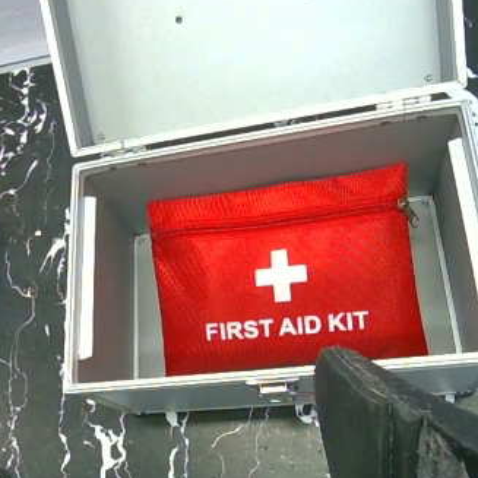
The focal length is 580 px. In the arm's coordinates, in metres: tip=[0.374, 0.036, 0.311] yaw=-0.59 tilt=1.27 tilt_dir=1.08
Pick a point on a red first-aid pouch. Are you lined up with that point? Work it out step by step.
Red first-aid pouch: at (281, 272)
Spot straight below the gripper: (279, 457)
Offset right in the image ≈ 0.015 m
Offset up in the image ≈ 0.121 m
Image right, in the arm's axes = (cos(yaw), sin(yaw)) = (cos(-0.59), sin(-0.59)) = (0.831, -0.556)
Image up, in the arm's axes = (-sin(yaw), cos(yaw)) = (0.556, 0.831)
Move = offset right · image right + offset up · image up = 0.015 · (0.831, -0.556) + 0.121 · (0.556, 0.831) = (0.080, 0.092) m
New position = tip + move = (0.374, 0.036) + (0.080, 0.092) = (0.454, 0.128) m
Length of the move = √(0.080² + 0.092²) = 0.122 m
Lined up (within 0.02 m)? 0.122 ≥ 0.02, so no
